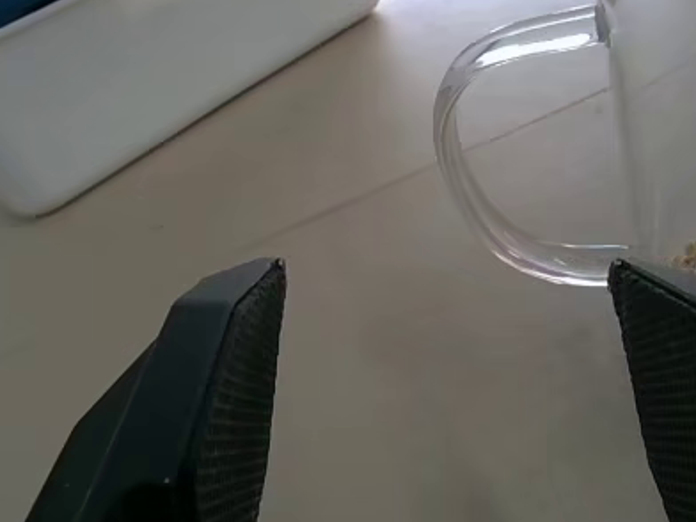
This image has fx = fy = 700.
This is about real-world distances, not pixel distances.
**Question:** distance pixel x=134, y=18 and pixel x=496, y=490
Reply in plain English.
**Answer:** Somewhere around 0.299 meters.

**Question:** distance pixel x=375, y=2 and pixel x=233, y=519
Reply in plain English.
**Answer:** Somewhere around 0.418 meters.

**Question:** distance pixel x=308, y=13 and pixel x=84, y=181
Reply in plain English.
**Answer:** Somewhere around 0.161 meters.

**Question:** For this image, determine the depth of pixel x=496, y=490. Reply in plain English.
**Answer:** 0.144 meters, roughly.

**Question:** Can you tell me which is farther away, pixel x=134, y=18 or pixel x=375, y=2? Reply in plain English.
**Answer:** Pixel x=375, y=2 sits farther back.

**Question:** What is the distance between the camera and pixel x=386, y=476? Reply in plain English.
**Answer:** Close to 0.159 meters.

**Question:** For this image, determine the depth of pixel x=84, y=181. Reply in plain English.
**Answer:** Around 0.373 meters.

